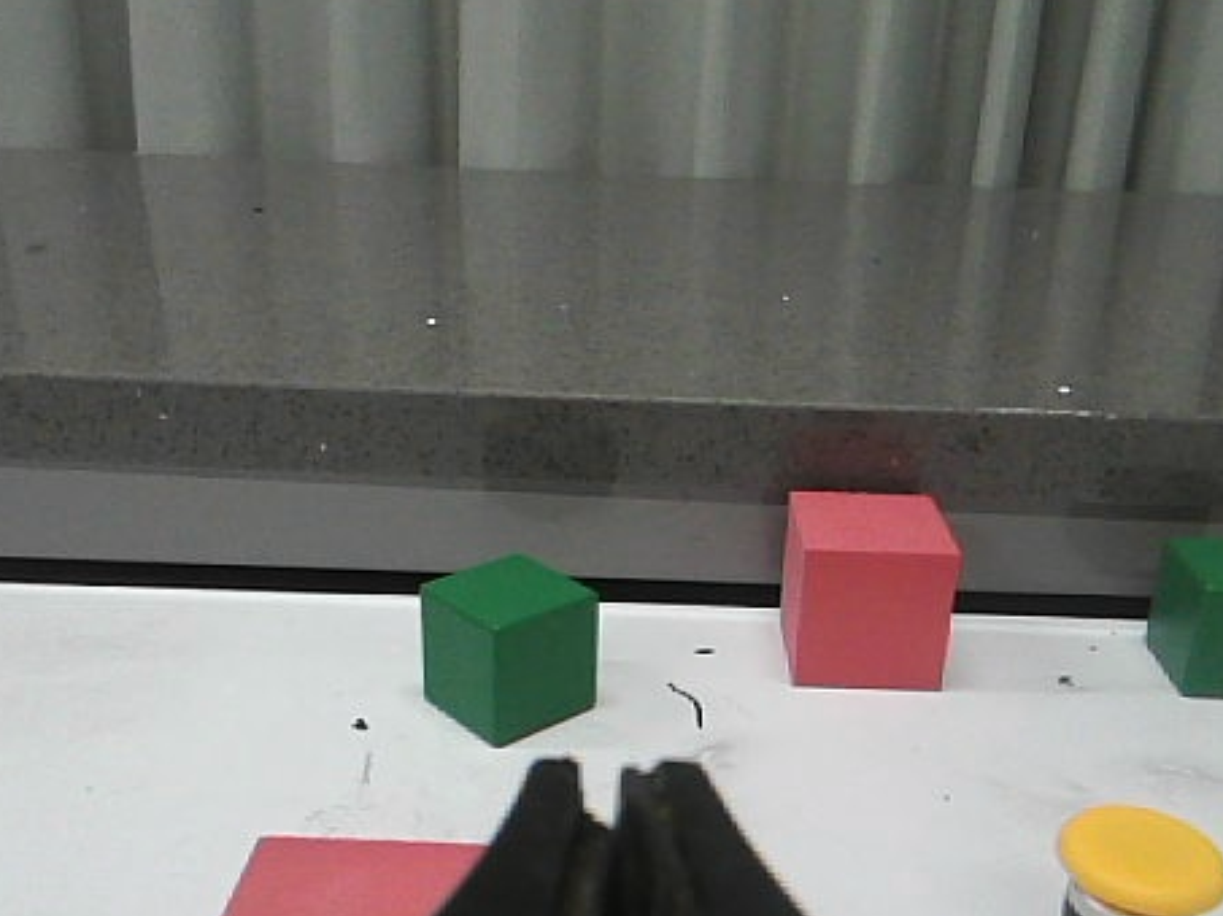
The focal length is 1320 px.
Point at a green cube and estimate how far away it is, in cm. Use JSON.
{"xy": [506, 625], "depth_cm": 46.5}
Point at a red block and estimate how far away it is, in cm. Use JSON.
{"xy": [873, 560], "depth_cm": 50.4}
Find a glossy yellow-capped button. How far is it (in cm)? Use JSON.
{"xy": [1154, 868], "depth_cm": 30.6}
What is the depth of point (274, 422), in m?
0.57
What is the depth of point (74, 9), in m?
1.13
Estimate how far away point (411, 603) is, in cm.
58.4
